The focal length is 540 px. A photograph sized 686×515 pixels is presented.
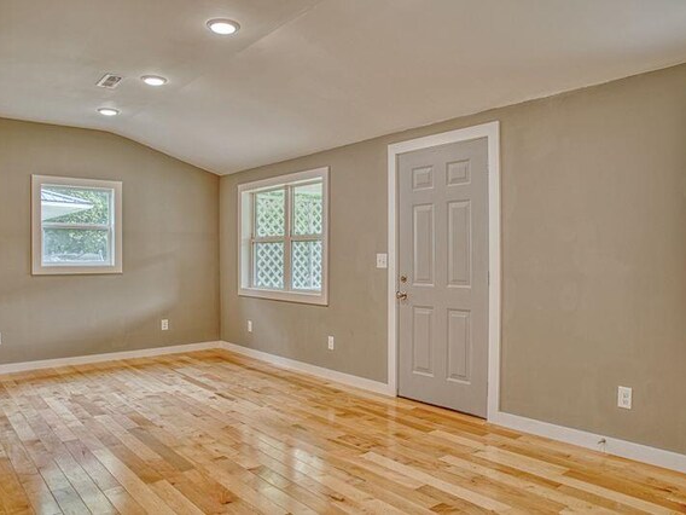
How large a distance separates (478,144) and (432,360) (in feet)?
5.61

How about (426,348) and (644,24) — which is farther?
(426,348)

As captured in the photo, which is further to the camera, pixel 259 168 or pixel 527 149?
pixel 259 168

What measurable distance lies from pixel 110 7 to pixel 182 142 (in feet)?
10.0

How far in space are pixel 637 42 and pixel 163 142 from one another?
4895 mm

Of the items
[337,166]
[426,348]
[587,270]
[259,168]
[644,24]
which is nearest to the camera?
[644,24]

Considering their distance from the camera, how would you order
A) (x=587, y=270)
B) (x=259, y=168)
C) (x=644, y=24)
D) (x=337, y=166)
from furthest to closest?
1. (x=259, y=168)
2. (x=337, y=166)
3. (x=587, y=270)
4. (x=644, y=24)

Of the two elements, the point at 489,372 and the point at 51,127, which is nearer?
the point at 489,372

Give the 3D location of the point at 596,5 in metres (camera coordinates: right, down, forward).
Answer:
(1.21, -1.20, 2.57)

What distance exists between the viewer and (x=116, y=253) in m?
6.27

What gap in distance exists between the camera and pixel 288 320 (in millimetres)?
5890

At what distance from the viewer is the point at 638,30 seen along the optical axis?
106 inches

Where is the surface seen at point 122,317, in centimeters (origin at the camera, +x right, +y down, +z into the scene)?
(-254, 69, 632)

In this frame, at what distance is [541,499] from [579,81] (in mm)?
2406

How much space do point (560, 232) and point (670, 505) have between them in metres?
1.64

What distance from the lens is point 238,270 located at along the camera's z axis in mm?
6710

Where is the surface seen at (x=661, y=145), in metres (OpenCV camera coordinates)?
(1.79, -0.63, 3.02)

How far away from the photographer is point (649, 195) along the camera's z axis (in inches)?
121

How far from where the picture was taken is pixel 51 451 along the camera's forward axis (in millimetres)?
3363

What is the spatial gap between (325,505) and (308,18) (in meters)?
2.61

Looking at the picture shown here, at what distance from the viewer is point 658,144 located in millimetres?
3025

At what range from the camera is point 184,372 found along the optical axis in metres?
5.60

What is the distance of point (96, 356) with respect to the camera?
613 centimetres
